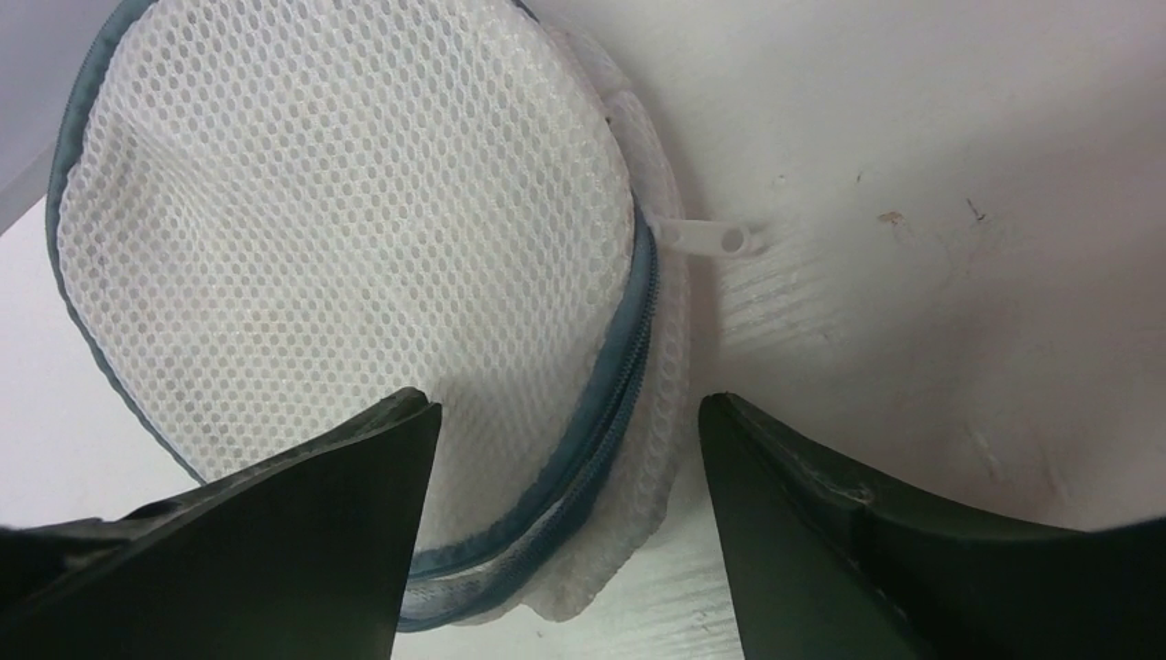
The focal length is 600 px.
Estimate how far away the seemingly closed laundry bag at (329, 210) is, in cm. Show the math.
True size ≈ 17.6 cm
Opposite edges: (98, 37), (676, 470)
Apparent size = √((676 - 98)² + (470 - 37)²) = 722 px
Distance = focal length × true size / apparent size = 600 × 17.6 / 722 = 14.6 cm
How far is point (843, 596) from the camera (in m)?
0.074
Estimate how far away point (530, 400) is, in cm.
12.8
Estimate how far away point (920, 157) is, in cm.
13.0
